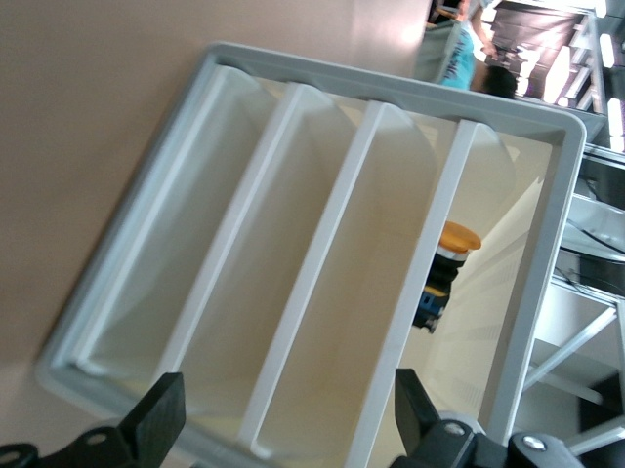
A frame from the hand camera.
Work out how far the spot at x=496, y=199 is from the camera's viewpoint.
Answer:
approx. 33 centimeters
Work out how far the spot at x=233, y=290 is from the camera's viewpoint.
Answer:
approx. 29 centimeters
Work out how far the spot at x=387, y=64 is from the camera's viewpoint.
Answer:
approx. 99 centimeters
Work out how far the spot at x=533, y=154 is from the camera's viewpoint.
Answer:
approx. 27 centimeters
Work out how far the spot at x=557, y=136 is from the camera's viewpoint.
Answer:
approx. 25 centimeters
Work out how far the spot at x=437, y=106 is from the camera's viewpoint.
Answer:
approx. 27 centimeters
